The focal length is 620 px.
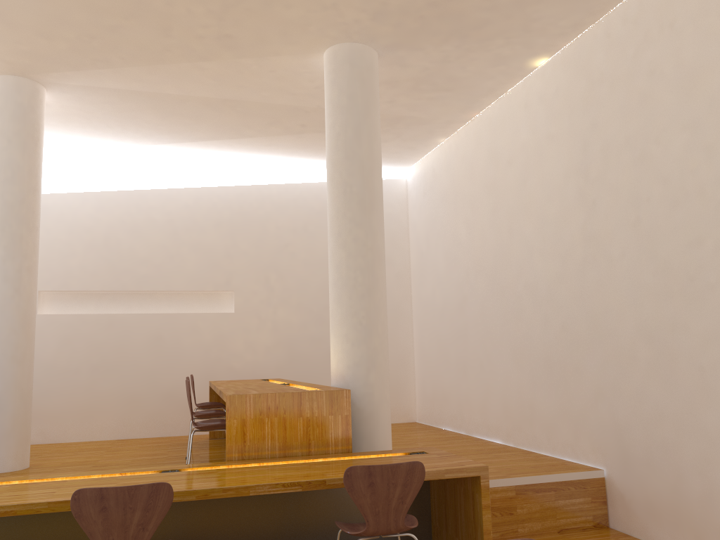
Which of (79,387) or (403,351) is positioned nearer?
(79,387)

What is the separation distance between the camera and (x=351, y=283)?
4.46 m

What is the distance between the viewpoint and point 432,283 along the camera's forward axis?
730cm

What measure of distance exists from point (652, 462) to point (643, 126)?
2082 mm

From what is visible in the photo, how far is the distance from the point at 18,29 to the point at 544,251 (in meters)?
4.33

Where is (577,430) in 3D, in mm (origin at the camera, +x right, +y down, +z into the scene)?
(1591, 1175, 4559)

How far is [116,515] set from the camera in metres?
2.48

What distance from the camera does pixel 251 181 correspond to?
7.77m

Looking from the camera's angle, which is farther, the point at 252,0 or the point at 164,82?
the point at 164,82

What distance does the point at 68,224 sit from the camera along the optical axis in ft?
23.0

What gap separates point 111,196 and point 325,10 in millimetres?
4006

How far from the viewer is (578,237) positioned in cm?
457

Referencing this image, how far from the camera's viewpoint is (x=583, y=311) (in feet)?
14.8

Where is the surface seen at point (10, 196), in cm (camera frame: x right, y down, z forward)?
(-289, -61, 515)

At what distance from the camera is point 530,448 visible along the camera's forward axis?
204 inches

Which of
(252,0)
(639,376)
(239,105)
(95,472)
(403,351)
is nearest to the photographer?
(95,472)

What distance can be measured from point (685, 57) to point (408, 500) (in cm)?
291

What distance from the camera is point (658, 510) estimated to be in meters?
3.77

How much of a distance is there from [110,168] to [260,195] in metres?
1.77

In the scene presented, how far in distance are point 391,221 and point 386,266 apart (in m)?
0.60

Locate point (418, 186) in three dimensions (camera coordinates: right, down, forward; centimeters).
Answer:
(73, -104, 780)

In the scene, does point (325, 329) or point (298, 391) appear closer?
point (298, 391)

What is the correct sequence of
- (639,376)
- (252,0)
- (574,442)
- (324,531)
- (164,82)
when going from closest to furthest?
(324,531) → (639,376) → (252,0) → (574,442) → (164,82)
